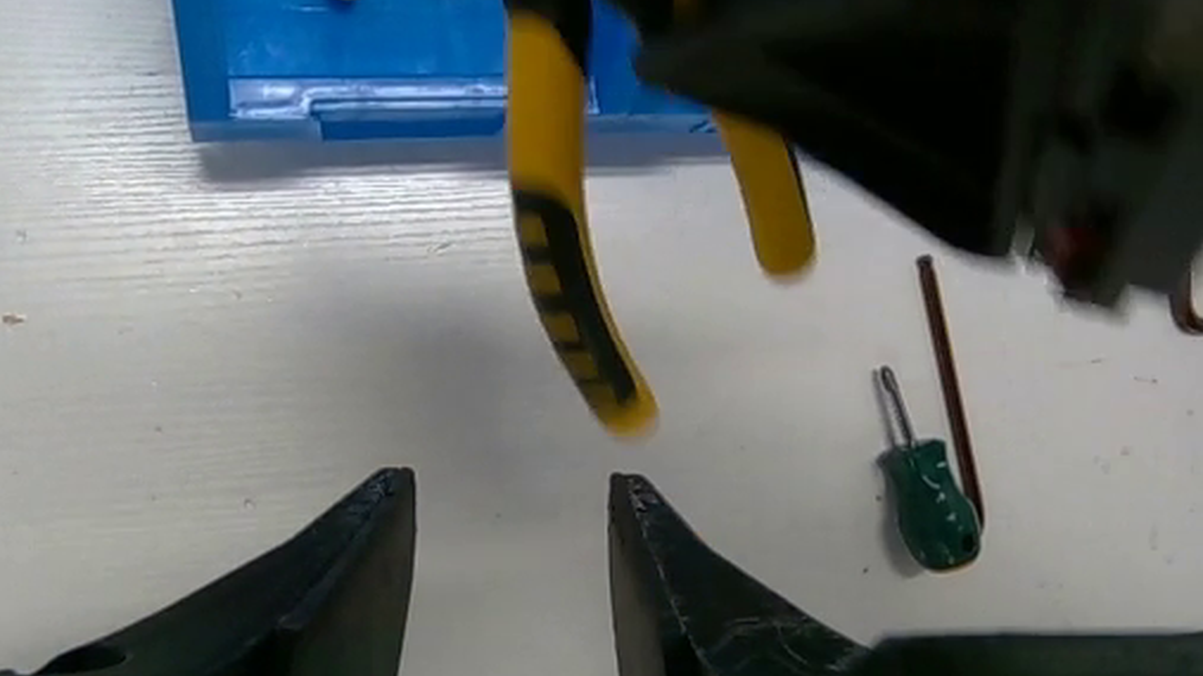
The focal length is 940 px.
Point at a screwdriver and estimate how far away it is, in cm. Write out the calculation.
Location: (936, 515)
Edges: (890, 482), (946, 455)
Apparent span = √((946 - 890)² + (482 - 455)²) = 62 px
Real span ≈ 2.7 cm
Distance = focal length × real span / apparent span = 940 × 2.7 / 62 = 40.9 cm
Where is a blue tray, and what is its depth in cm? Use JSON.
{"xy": [283, 60], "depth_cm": 35.0}
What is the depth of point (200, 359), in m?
0.35
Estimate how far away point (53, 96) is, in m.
0.33
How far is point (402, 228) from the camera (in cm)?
36.9
